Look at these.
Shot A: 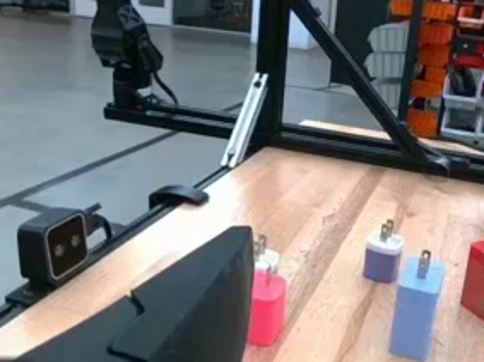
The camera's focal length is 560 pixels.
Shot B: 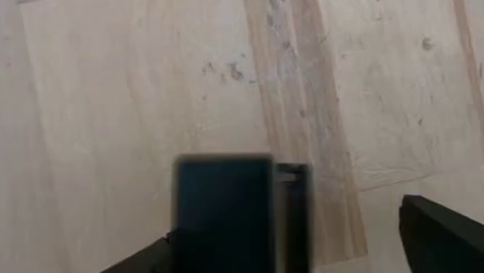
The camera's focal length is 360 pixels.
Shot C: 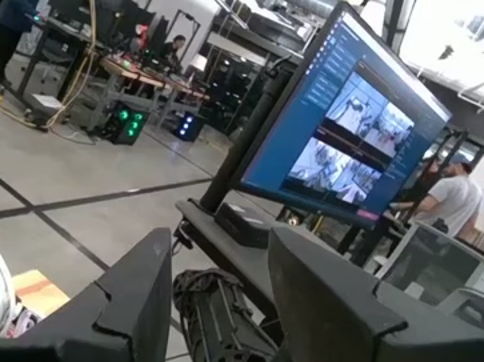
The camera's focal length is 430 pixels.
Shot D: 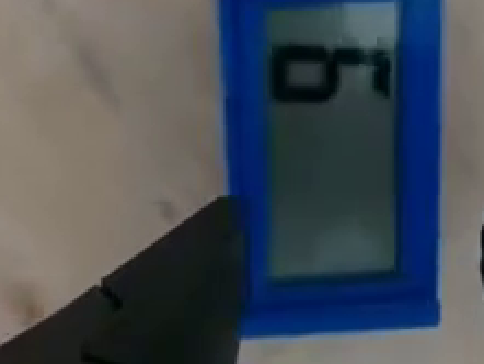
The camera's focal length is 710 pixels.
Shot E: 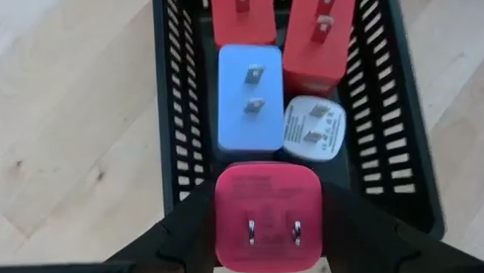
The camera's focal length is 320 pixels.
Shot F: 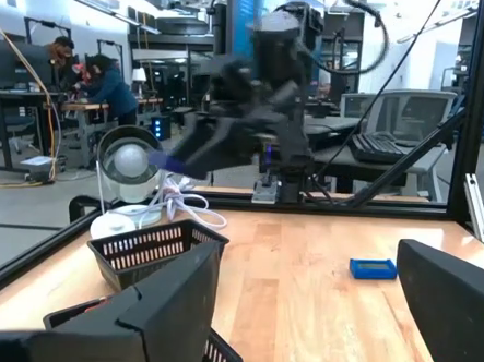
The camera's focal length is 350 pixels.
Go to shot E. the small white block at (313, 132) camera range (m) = 0.14
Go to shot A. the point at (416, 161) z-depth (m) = 0.75
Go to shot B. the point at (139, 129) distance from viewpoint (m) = 0.12
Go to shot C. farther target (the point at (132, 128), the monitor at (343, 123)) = point at (132, 128)
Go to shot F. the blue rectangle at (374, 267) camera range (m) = 0.50
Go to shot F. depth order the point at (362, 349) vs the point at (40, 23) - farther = point at (40, 23)
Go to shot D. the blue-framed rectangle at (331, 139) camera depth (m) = 0.12
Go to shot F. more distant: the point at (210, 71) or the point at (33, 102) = point at (33, 102)
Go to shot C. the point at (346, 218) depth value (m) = 1.26
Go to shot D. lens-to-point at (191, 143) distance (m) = 0.13
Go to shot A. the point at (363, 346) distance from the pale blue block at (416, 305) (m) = 0.05
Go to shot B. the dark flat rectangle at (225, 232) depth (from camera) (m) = 0.05
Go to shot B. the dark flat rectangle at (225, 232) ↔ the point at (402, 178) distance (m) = 0.08
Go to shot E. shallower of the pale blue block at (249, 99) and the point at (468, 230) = pale blue block at (249, 99)
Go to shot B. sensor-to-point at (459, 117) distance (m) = 0.11
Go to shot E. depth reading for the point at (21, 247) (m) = 0.18
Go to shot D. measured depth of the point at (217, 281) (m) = 0.08
